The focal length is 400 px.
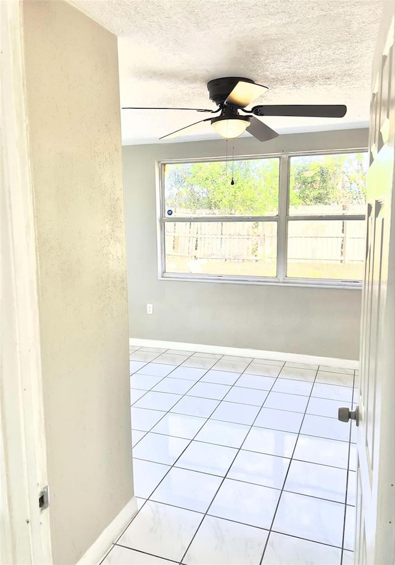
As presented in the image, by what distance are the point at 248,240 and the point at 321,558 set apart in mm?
3116

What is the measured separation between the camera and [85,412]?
167cm

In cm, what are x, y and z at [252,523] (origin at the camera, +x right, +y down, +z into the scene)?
(27, 121, 200)

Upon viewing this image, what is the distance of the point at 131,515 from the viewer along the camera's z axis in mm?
2023

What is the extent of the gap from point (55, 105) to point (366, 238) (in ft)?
3.76

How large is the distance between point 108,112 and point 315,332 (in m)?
3.19

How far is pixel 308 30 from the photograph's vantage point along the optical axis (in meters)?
1.77

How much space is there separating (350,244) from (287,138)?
125 centimetres

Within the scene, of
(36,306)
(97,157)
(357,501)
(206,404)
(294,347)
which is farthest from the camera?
(294,347)

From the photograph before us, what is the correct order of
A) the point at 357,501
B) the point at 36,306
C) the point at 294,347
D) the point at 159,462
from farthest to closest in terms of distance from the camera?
1. the point at 294,347
2. the point at 159,462
3. the point at 357,501
4. the point at 36,306

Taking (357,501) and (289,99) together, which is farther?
(289,99)

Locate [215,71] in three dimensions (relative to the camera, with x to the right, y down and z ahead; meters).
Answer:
(0.10, -1.20, 2.27)

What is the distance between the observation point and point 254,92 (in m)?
2.08

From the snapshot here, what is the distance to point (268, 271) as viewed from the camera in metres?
4.37

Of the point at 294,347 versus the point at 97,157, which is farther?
the point at 294,347

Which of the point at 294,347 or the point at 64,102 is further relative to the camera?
the point at 294,347

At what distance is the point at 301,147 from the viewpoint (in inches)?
157

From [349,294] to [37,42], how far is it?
3.50 metres

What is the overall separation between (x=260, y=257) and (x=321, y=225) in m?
0.72

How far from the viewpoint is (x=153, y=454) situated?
2602 mm

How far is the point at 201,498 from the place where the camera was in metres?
2.19

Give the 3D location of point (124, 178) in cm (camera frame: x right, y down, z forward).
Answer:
(-85, -122, 470)

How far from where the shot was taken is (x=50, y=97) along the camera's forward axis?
1.40 meters
